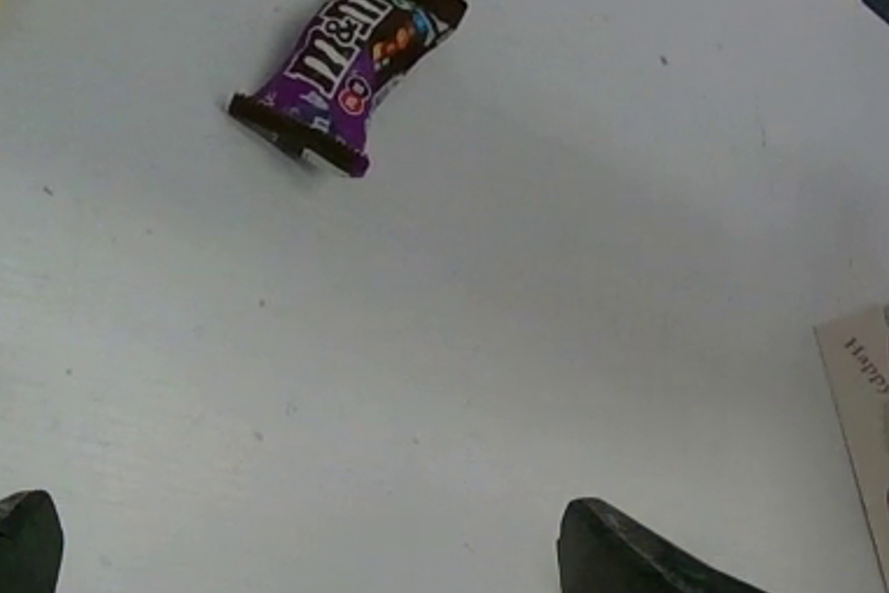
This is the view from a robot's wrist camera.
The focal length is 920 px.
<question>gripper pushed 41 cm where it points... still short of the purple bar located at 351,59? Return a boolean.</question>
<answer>False</answer>
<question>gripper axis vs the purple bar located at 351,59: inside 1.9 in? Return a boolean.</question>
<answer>False</answer>
